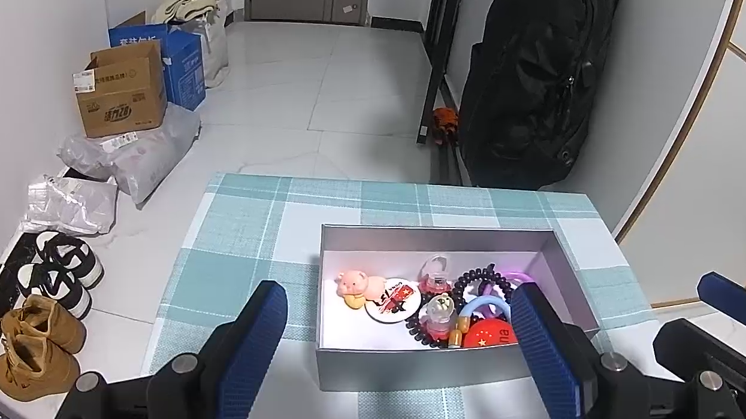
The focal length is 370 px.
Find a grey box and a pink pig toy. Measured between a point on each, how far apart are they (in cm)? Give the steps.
Grey box: at (362, 354), depth ≈ 18.2 cm
Pink pig toy: at (359, 289), depth ≈ 26.3 cm
Offset across the image ≈ 1.8 cm
Depth offset = 26.3 - 18.2 = 8.1 cm
Total distance = sqrt(offset across the image^2 + depth offset^2) = sqrt(1.8^2 + 8.1^2) = 8.3 cm
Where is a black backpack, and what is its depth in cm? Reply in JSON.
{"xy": [539, 57], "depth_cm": 45.4}
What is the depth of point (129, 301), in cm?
63.0
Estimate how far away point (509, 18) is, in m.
0.51
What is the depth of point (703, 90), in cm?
31.9
